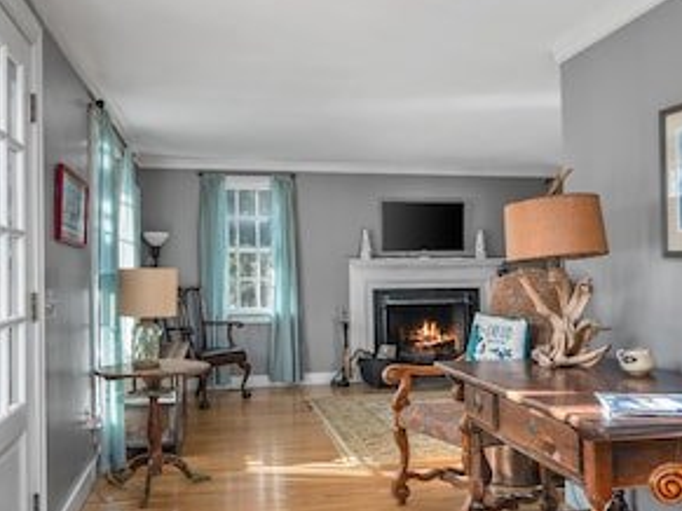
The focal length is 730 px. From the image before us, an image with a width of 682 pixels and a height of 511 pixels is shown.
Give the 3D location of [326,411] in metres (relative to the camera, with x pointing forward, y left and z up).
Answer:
(6.09, 0.11, -1.32)

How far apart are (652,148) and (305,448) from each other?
9.82 ft

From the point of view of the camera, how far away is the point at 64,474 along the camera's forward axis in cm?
337

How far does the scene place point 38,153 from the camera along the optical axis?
9.75ft

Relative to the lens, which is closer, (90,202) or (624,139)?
(624,139)

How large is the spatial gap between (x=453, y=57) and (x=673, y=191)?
1.63 m

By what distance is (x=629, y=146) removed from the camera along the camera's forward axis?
3.10 metres

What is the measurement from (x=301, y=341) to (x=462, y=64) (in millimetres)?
4241

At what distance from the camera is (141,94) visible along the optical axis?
4.80 metres

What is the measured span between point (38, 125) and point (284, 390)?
4746mm

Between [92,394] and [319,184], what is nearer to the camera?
[92,394]

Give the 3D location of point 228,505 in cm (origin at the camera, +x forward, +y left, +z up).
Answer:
(369, 57, -127)

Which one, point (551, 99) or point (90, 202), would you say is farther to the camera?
point (551, 99)

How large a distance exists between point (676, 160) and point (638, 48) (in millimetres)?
594

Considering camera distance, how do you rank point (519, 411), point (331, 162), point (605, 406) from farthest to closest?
point (331, 162), point (519, 411), point (605, 406)

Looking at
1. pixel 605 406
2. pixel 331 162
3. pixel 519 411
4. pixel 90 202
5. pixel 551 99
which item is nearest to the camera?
pixel 605 406

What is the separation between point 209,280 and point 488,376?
5.16 meters

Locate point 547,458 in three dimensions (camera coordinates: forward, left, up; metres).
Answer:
(2.12, -0.62, -0.61)

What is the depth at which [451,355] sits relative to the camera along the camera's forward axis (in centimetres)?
779

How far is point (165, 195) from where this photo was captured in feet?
24.8

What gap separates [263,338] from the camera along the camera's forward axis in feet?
25.1

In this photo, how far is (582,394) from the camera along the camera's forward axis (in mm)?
2244

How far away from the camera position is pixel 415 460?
4433 millimetres
